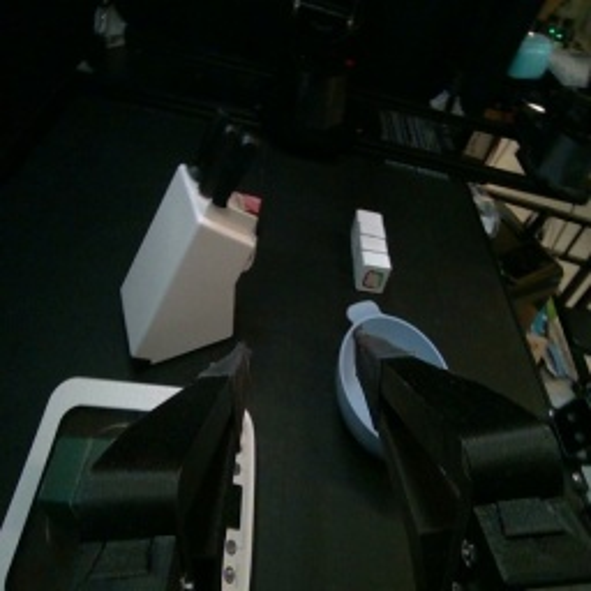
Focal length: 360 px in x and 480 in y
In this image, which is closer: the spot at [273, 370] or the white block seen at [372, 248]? The spot at [273, 370].
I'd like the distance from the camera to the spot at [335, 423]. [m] Estimated at 0.379 m.
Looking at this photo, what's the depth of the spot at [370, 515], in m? About 0.335 m from the camera.
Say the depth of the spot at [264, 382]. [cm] Maybe 39.1 cm.
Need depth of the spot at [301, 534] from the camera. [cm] 31.7 cm, roughly.
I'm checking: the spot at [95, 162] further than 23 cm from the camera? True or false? true
